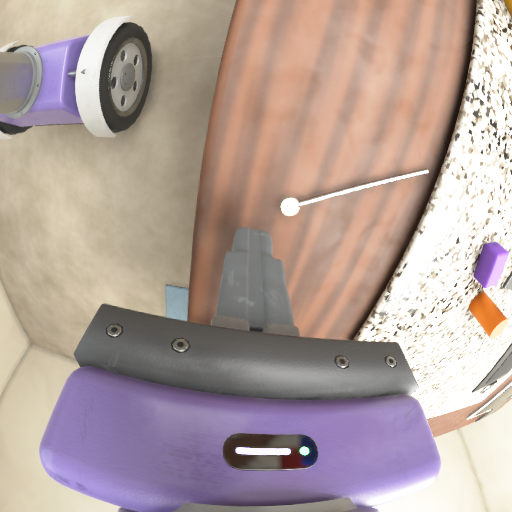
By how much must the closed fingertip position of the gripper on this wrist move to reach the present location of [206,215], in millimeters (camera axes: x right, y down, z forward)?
(-29, -23, 13)

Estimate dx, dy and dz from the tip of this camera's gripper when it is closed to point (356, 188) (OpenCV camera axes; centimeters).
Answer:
(6.9, -4.0, -0.1)

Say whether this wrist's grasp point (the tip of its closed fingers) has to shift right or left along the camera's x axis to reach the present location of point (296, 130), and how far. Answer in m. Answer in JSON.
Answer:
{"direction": "right", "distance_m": 0.028}

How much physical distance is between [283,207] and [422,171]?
104 millimetres

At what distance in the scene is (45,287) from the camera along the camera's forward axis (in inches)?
45.23

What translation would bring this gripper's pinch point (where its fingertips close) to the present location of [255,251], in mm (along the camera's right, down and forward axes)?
(4, 2, -29)

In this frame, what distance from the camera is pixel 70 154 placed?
2.576 ft

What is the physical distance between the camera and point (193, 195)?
91.1 centimetres

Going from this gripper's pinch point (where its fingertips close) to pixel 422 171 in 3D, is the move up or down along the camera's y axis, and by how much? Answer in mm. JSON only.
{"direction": "up", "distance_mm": 55}

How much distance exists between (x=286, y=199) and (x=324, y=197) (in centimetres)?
2.5

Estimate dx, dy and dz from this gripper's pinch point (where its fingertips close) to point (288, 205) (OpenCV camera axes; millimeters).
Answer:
(25, -28, 6)

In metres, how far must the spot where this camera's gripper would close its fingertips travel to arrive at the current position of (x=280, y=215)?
0.033

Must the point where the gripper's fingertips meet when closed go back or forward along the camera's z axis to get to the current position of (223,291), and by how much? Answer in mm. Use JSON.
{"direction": "back", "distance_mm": 60}

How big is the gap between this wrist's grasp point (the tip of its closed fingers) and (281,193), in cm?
4.2

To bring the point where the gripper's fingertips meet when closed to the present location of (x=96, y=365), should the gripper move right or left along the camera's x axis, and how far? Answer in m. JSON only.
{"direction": "left", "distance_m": 0.033}

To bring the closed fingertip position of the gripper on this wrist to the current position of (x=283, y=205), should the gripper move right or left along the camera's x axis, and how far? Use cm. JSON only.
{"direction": "right", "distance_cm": 2.1}

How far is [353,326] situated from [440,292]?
0.302 ft

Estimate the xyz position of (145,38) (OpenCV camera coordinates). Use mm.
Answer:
(-325, -639, 504)

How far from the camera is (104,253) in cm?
103.5

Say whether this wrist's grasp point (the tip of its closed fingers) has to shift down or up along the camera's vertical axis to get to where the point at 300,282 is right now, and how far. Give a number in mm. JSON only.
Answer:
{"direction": "down", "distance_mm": 25}
